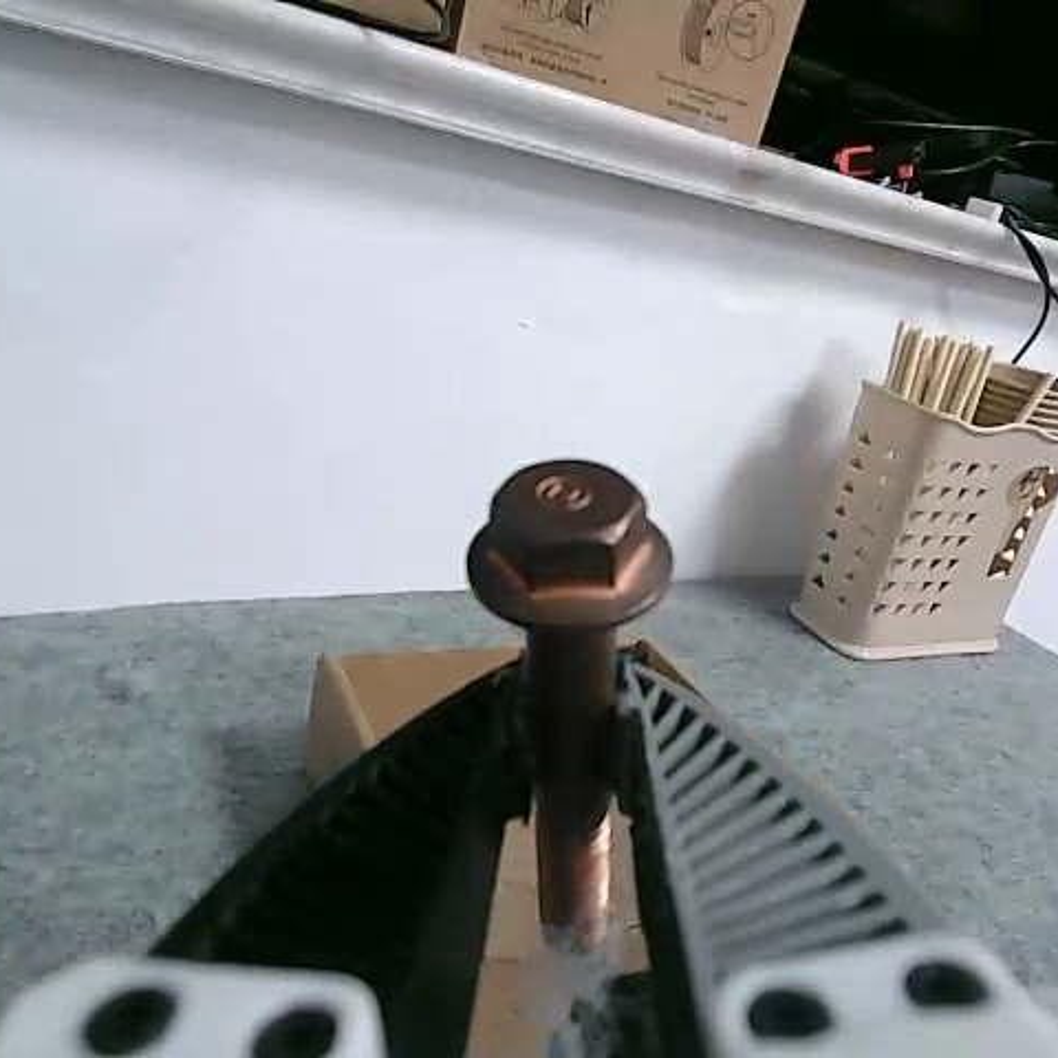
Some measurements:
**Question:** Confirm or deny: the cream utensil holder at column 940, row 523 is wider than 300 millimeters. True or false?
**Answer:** false

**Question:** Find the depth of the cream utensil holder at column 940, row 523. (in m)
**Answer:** 0.623 meters

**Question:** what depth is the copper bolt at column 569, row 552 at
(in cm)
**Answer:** 9.6 centimeters

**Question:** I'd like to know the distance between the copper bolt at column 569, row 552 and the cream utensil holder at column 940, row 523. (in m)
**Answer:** 0.568 meters

